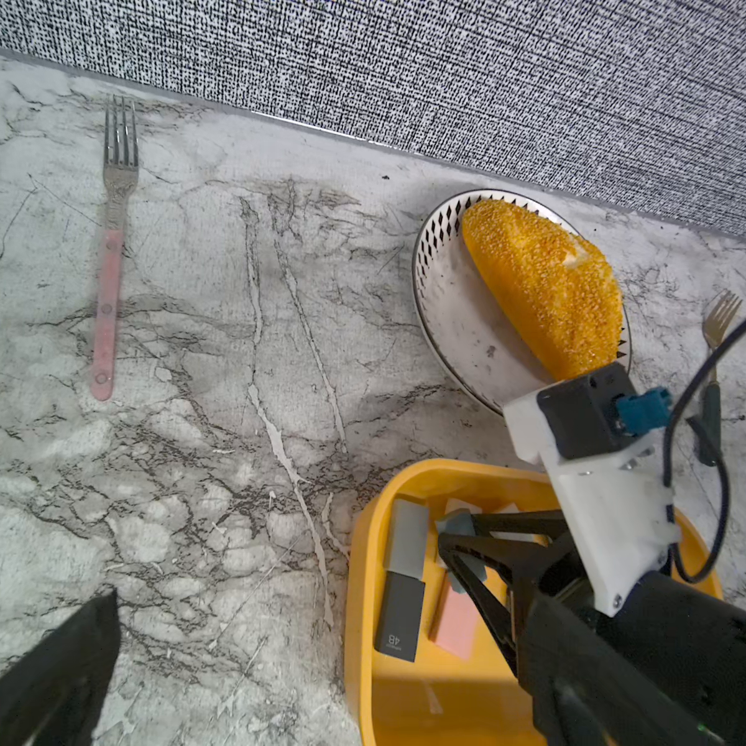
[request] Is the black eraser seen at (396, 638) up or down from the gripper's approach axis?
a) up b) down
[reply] b
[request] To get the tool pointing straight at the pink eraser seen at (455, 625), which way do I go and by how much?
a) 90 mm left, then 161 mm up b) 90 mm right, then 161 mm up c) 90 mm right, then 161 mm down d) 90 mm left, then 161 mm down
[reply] c
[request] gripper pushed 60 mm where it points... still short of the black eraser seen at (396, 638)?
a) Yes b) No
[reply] a
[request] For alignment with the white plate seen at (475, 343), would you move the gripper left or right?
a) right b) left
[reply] a
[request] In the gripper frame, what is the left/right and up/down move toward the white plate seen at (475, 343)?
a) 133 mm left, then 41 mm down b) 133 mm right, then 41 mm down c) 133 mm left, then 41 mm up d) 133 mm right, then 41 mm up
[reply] b
